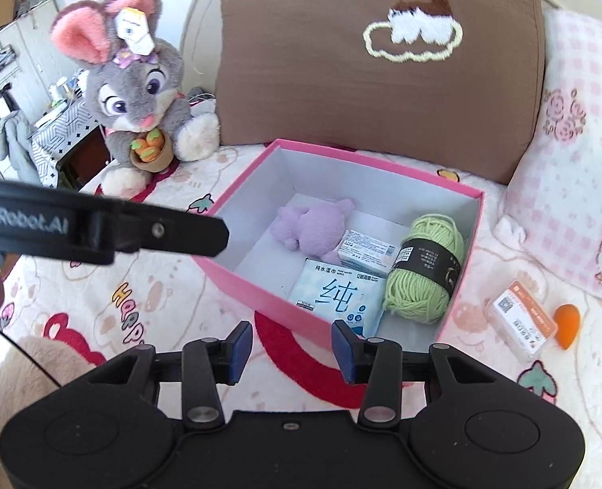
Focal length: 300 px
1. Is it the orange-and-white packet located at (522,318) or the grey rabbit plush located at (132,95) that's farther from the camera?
The grey rabbit plush
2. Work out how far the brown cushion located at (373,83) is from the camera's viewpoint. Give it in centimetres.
39.2 cm
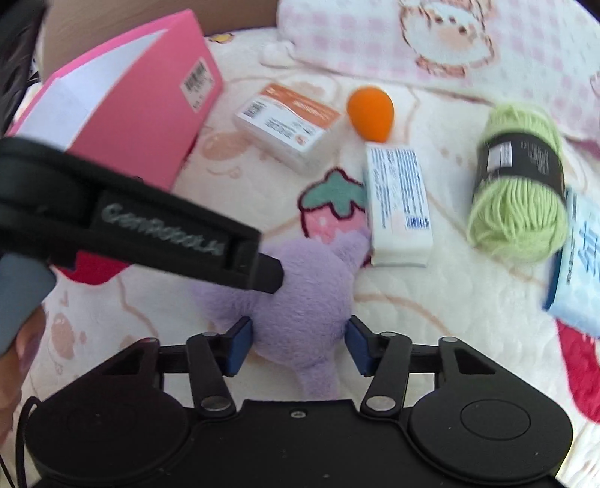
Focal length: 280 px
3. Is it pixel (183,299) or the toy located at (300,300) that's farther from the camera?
Pixel (183,299)
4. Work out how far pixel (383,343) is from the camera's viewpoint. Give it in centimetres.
9.6 cm
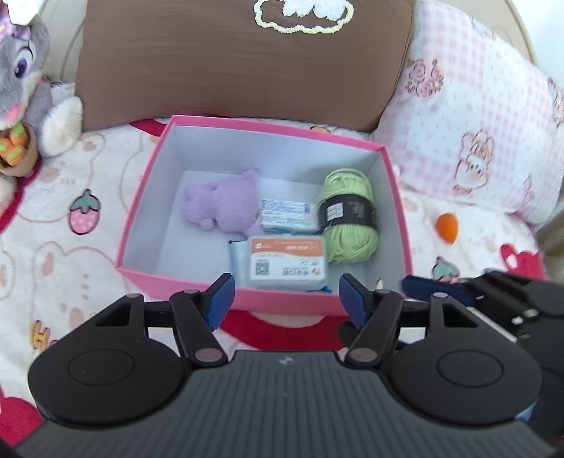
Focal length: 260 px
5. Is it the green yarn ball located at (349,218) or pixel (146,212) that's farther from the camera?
The green yarn ball located at (349,218)
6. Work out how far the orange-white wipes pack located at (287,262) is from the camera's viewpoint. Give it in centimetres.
28.1 cm
